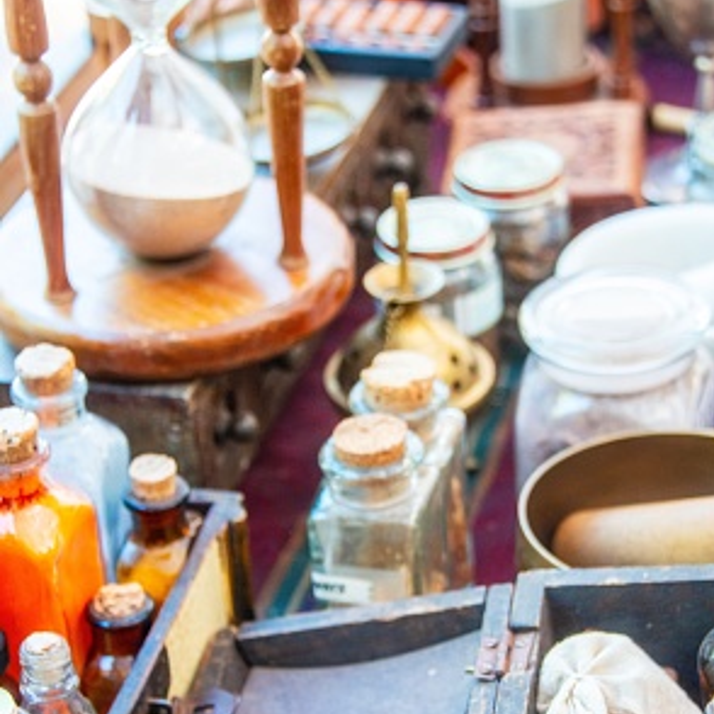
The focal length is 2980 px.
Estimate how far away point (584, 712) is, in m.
1.067
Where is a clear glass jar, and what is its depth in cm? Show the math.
Pixel: (610, 363)
Opposite edges: (516, 411), (707, 316)
Apparent size = √((707 − 516)² + (411 − 316)²) = 213 px
True size ≈ 9.2 cm
Distance from the camera = focal length × true size / apparent size = 2980 × 9.2 / 213 = 128.7 cm
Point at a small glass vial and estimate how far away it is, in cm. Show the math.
Pixel: (435, 435)
Opposite edges: (389, 350), (472, 576)
Apparent size = √((472 − 389)² + (576 − 350)²) = 241 px
True size ≈ 10.1 cm
Distance from the camera = focal length × true size / apparent size = 2980 × 10.1 / 241 = 124.9 cm
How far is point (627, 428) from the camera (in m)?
1.274
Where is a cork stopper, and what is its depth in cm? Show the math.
Pixel: (370, 440)
Opposite edges: (333, 445), (406, 433)
Apparent size = √((406 − 333)² + (445 − 433)²) = 74 px
True size ≈ 3.0 cm
Distance from the camera = focal length × true size / apparent size = 2980 × 3.0 / 74 = 120.8 cm
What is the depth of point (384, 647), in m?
1.143
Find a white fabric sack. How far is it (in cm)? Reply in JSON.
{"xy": [603, 712], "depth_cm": 106.8}
